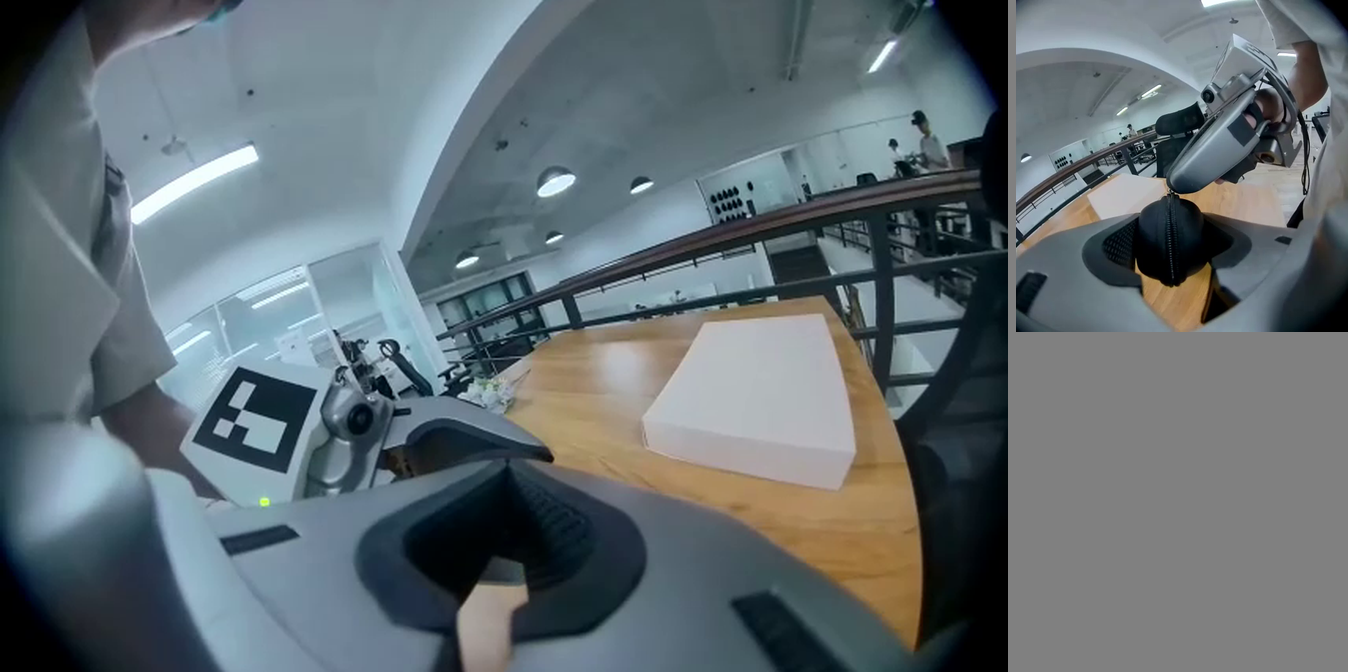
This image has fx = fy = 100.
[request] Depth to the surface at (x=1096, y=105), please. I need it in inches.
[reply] 122.3
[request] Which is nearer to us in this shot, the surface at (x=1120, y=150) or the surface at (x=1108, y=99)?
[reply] surface at (x=1120, y=150)
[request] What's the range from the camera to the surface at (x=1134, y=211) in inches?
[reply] 10.2
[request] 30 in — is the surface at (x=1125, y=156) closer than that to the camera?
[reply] No.
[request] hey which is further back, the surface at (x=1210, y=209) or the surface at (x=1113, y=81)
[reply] surface at (x=1113, y=81)
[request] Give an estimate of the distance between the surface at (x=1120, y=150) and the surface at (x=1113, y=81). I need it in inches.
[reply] 139.6
